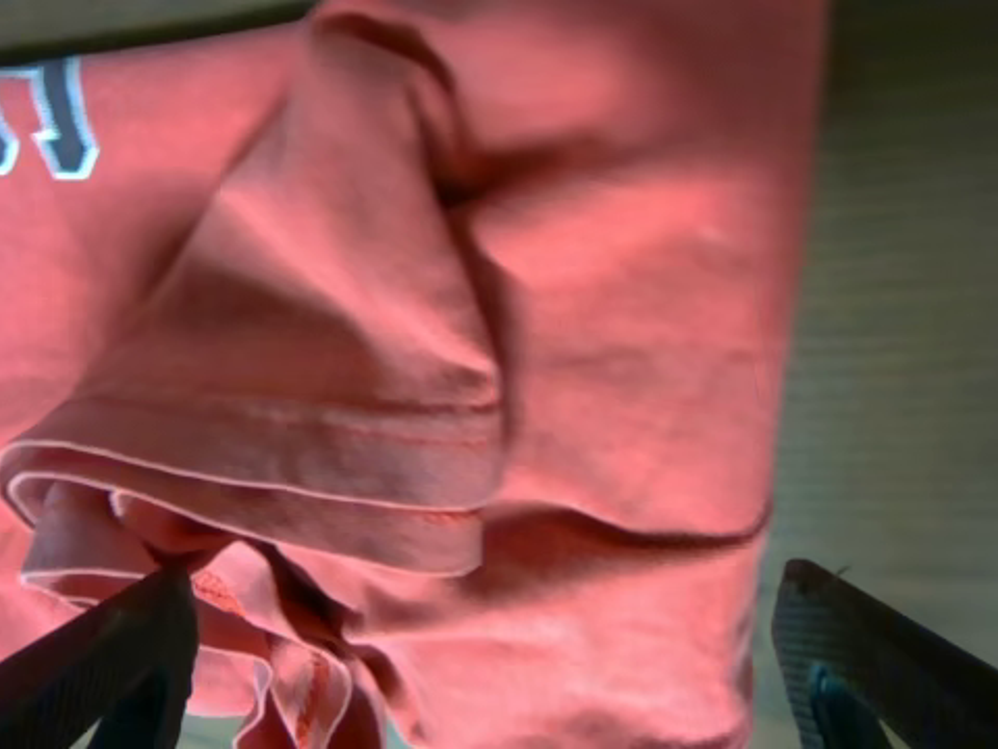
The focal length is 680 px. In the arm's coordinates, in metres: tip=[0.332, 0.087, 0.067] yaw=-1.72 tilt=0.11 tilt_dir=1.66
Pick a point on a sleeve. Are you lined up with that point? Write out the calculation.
Sleeve: pixel (445, 394)
Going straight down, the gripper lands at: (507, 429)
Offset right in the picture: about -0.013 m
Offset up in the picture: about 0.008 m
Picture right, in the arm's axes = (cos(yaw), sin(yaw)) = (cos(-1.72), sin(-1.72)) = (-0.149, -0.989)
Picture up, in the arm's axes = (-sin(yaw), cos(yaw)) = (0.989, -0.149)
Move = offset right * picture right + offset up * picture up = -0.013 * (-0.149, -0.989) + 0.008 * (0.989, -0.149) = (0.010, 0.012) m
New position = tip + move = (0.332, 0.087) + (0.010, 0.012) = (0.342, 0.099) m
Distance to move = sqrt(0.010^2 + 0.012^2) = 0.016 m
Lined up (within 0.02 m)? 0.016 < 0.02, so yes
